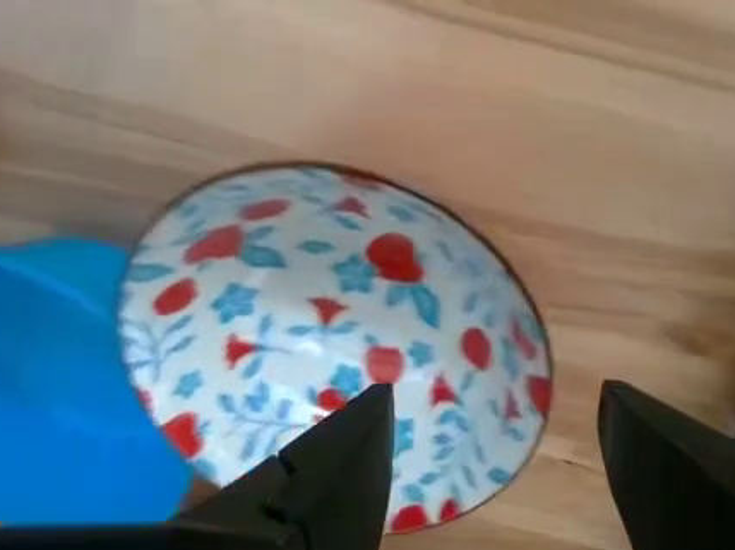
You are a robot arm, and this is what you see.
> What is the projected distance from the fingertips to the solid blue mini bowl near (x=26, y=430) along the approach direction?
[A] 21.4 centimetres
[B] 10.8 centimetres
B
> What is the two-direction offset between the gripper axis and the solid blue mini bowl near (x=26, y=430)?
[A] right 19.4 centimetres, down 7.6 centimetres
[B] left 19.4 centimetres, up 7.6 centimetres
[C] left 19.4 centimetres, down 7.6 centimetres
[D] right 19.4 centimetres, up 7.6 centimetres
C
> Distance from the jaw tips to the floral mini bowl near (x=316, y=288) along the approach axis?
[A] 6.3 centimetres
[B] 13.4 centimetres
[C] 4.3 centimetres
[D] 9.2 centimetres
D
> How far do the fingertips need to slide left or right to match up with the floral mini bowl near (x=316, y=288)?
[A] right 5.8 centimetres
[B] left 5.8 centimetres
B
